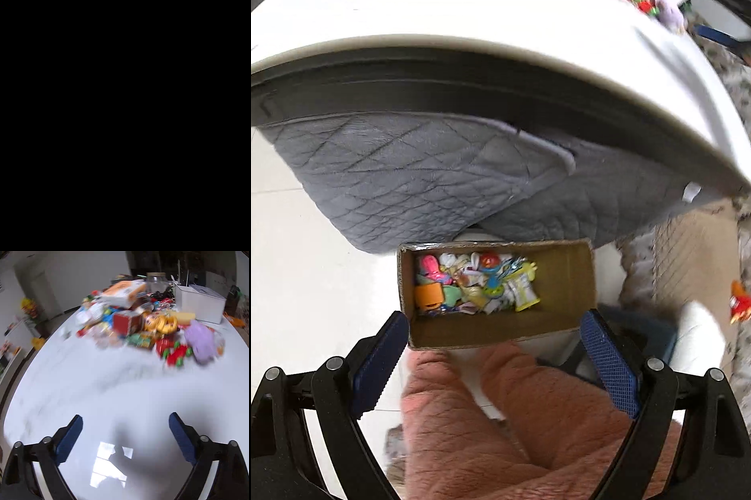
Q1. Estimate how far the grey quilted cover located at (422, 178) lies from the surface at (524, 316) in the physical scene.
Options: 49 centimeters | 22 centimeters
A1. 49 centimeters

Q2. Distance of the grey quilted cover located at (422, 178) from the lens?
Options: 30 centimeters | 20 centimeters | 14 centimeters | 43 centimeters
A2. 30 centimeters

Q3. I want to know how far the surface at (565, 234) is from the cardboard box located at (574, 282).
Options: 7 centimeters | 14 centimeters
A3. 14 centimeters

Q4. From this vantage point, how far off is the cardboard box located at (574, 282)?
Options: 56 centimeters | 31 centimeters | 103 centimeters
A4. 56 centimeters

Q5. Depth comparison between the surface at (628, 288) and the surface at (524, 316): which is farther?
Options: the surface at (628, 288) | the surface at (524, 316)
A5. the surface at (628, 288)

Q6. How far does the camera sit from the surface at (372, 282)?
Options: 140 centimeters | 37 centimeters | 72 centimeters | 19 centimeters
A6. 72 centimeters

